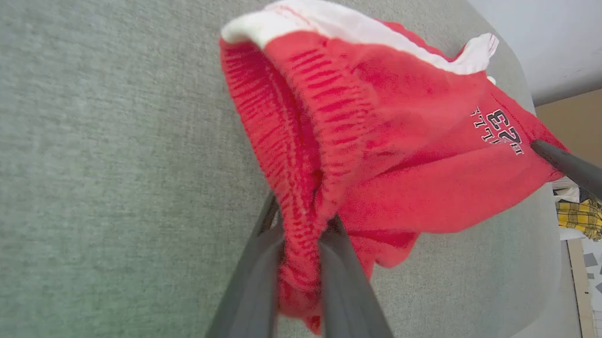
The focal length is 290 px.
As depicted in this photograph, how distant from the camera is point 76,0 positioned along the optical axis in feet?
0.314

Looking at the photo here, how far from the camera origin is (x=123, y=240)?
0.329 feet

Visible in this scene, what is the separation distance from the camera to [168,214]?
4.28 inches

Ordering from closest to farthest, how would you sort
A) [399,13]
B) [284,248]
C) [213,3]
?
[284,248] < [213,3] < [399,13]

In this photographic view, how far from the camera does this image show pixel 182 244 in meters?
0.111

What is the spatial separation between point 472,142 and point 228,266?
19.5 centimetres

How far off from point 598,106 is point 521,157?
0.923 meters

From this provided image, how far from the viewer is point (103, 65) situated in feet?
0.325

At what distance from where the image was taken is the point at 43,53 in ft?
0.294

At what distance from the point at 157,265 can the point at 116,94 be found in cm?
6.3

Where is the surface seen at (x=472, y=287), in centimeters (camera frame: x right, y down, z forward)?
(14.7, 10.2, 24.5)

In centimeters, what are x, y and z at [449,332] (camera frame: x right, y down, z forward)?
(11.5, 12.7, 22.3)

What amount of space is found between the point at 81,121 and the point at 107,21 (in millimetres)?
38

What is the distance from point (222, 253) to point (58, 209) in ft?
0.188

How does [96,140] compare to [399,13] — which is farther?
[399,13]

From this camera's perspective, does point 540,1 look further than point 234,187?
Yes

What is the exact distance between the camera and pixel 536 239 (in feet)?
1.179

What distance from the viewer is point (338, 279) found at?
0.067 meters

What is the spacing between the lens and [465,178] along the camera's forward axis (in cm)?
19.2

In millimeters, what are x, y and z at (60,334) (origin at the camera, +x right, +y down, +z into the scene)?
(-75, 52, 91)

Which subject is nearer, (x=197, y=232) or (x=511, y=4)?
(x=197, y=232)

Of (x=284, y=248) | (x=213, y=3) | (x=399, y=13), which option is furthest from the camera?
(x=399, y=13)

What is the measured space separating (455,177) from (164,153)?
0.173 meters
